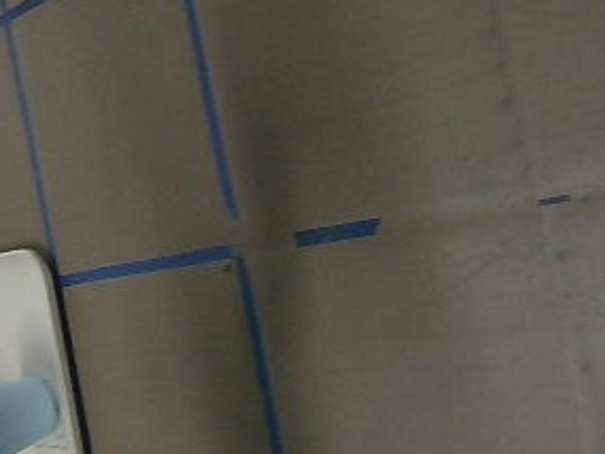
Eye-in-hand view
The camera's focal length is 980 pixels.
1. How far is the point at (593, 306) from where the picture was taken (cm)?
50.9
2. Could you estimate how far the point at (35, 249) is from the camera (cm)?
82.5
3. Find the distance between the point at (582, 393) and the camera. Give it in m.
0.521
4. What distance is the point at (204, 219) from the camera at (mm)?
682
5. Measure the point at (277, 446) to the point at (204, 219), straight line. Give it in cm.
16.1
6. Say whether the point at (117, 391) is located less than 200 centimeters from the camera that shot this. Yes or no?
Yes
